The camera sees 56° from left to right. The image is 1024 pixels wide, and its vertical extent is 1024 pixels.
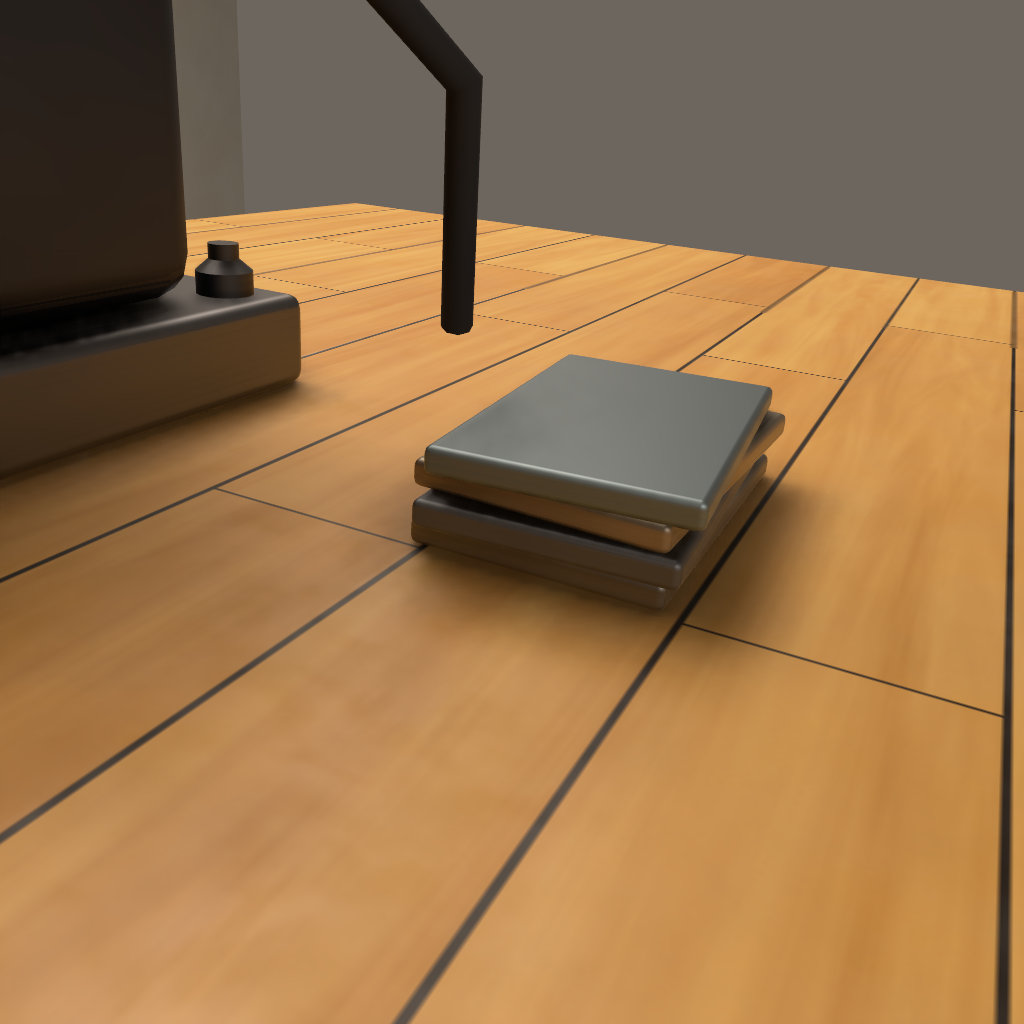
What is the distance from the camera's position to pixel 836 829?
0.756 ft

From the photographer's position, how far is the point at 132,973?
0.590 feet

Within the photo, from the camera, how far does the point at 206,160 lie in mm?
3968

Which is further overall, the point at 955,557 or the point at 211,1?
the point at 211,1

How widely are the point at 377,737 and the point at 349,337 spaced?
0.44 meters

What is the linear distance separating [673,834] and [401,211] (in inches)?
48.31

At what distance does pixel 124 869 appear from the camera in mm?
203

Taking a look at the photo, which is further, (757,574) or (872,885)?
(757,574)

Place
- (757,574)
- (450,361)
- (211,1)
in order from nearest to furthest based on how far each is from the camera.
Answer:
(757,574) → (450,361) → (211,1)

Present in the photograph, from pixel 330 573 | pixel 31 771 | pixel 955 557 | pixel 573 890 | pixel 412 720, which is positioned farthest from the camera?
pixel 955 557

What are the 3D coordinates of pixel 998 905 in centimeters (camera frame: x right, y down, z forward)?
(10.8, 8.7, 21.1)

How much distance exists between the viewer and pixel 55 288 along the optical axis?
40.5 centimetres

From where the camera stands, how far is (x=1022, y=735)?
0.893 ft

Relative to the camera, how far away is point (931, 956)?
19.7 centimetres

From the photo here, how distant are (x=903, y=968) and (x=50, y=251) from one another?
1.291ft

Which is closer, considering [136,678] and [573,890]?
[573,890]

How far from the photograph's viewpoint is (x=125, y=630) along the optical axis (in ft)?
0.95

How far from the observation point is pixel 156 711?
0.833ft

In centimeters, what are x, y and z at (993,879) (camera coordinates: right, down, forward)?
(11.0, 8.4, 21.9)

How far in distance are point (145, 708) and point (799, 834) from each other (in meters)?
0.17

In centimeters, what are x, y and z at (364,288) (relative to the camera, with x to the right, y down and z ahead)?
(-12.4, -18.8, 80.5)

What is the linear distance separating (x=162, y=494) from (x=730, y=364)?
0.41m

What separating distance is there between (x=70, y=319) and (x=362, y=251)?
583 millimetres
